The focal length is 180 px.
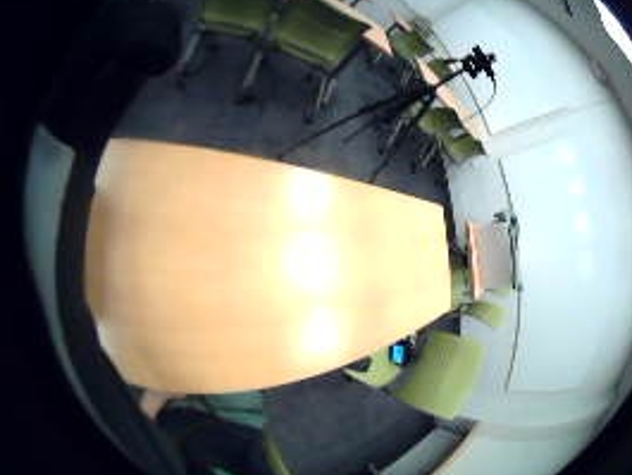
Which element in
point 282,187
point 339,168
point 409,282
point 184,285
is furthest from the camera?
point 339,168

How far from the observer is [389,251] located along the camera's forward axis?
478mm

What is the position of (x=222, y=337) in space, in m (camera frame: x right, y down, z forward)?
(-0.166, 0.170, 0.271)

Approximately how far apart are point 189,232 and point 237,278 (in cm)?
11.2

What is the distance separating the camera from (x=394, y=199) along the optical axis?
1.681 feet

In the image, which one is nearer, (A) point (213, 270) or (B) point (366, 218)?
(A) point (213, 270)

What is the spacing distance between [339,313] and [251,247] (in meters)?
0.236

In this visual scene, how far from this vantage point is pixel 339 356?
370mm

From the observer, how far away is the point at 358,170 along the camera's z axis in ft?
4.700

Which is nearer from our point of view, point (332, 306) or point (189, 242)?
point (189, 242)

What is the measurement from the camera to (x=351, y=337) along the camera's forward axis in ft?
1.276

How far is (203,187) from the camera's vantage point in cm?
29.2

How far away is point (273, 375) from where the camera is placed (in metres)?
0.295

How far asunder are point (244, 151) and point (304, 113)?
0.614 m

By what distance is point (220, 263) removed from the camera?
29.3 cm

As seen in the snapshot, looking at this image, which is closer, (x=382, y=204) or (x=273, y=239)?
(x=273, y=239)

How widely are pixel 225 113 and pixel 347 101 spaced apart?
3.813ft

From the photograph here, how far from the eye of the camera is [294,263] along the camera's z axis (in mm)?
352

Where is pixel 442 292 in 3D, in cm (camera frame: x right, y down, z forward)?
(51.1, 22.9, 60.5)

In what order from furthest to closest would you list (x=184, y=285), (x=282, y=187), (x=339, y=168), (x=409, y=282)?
(x=339, y=168), (x=409, y=282), (x=282, y=187), (x=184, y=285)

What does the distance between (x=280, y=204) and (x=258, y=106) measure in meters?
1.225

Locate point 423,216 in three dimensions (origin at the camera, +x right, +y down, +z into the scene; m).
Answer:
(0.388, -0.081, 0.580)

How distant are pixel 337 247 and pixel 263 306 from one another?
200 mm
